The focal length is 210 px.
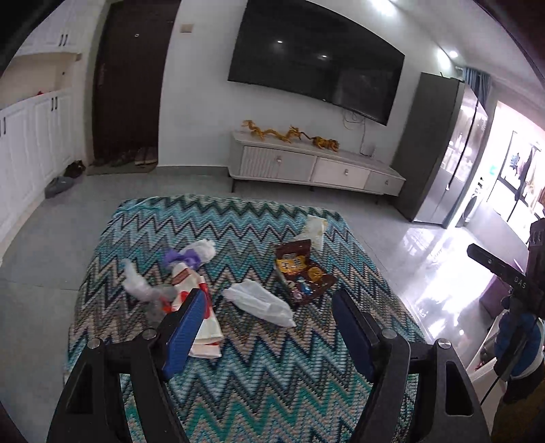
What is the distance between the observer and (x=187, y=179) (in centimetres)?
156.0

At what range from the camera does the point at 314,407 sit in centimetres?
19.8

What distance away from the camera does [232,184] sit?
4.951 feet

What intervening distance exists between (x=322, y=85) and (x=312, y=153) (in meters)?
0.619

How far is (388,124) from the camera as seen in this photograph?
5.647 ft

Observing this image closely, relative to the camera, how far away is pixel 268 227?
474 mm

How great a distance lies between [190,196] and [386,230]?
164.2 cm

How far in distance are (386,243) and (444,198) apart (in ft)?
4.264

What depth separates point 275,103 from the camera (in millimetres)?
1402

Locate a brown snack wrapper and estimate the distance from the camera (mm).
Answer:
(301, 269), 384 mm

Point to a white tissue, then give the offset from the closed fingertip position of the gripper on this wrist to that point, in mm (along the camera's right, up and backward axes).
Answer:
(259,302), offset (-14, -60, -167)

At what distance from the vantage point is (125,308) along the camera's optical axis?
0.244 m

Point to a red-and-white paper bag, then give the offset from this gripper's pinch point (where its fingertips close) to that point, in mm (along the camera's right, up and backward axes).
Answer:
(209, 331), offset (-72, -78, -97)

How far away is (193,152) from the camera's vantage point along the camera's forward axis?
1.518 m

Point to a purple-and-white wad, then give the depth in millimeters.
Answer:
(191, 256), 314 millimeters

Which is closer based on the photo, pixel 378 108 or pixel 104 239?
pixel 104 239

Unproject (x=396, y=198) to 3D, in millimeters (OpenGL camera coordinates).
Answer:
(1455, 445, -2054)

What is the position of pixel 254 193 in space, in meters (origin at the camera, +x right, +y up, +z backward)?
(-0.107, 0.338, -1.577)

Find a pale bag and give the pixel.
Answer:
(315,228)

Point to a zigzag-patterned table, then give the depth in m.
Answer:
(259, 368), 0.233 m

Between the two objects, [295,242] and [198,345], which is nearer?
[198,345]

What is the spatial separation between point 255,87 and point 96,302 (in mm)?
1622
